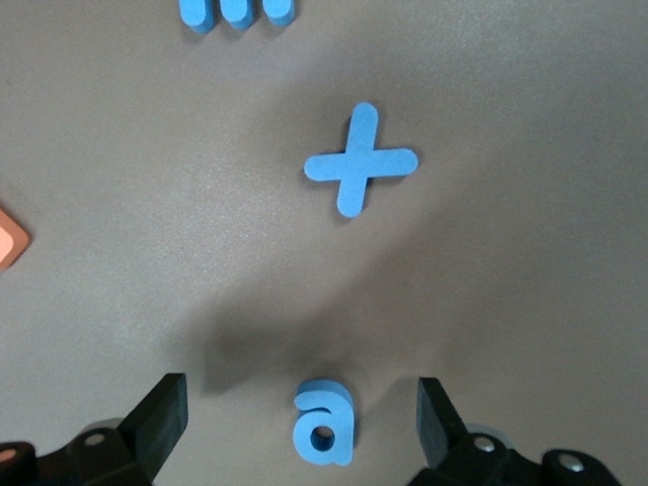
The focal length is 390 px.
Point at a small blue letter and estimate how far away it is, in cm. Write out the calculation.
Pixel: (325, 402)
Endpoints: (324, 380), (324, 464)
Span in pixels = 464 − 380 = 84 px
Actual span ≈ 3.4 cm
Depth = focal length × actual span ÷ span in pixels = 390 × 3.4 ÷ 84 = 15.8 cm
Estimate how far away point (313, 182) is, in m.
0.142
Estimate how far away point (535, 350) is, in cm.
15.0
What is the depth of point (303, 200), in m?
0.144
